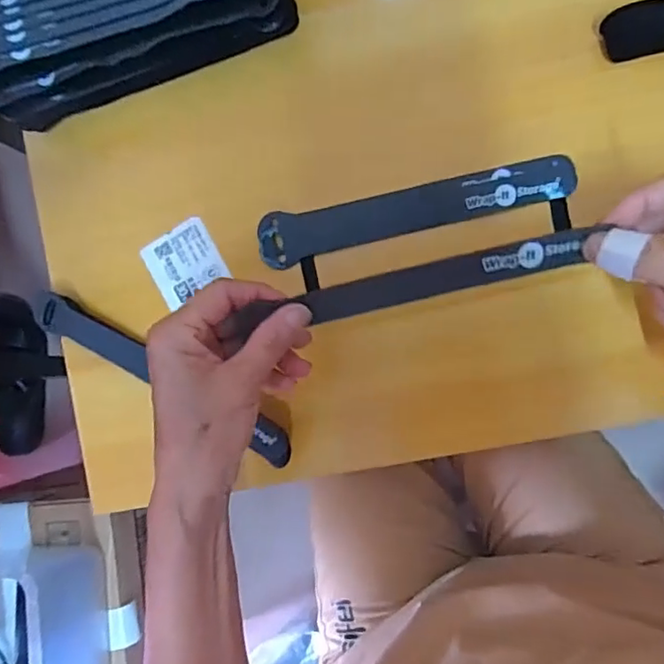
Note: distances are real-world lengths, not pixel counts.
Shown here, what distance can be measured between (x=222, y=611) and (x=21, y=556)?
0.46 metres

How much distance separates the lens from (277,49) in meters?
0.39

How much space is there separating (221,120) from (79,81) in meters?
0.09

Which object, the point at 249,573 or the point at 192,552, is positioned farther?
the point at 249,573

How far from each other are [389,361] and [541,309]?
0.10 m

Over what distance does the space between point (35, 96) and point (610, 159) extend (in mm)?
363

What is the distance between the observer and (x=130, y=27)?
35.8 cm

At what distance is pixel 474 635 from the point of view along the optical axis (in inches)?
14.06

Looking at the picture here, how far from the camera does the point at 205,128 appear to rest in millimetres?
402

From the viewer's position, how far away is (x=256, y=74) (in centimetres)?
39.7

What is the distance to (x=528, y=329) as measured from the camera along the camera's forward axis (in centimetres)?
36.7

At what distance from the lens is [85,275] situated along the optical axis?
0.41 m

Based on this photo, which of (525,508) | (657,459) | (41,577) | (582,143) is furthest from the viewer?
(657,459)

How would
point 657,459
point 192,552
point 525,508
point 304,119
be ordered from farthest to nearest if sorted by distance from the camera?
point 657,459 > point 525,508 > point 304,119 > point 192,552

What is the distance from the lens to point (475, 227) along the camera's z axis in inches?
14.25

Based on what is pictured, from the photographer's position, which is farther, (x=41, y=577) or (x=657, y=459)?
(x=657, y=459)

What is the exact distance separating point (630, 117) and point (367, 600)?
1.277 ft

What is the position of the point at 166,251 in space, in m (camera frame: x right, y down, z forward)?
(-0.112, -0.054, 0.399)

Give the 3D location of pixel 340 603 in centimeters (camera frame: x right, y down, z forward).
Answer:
(0.7, 22.0, 45.0)

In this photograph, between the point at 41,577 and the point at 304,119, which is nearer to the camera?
the point at 304,119

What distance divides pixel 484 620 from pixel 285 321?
0.24m

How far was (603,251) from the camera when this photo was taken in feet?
0.90

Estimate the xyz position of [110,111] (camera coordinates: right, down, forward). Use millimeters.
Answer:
(-147, -146, 395)
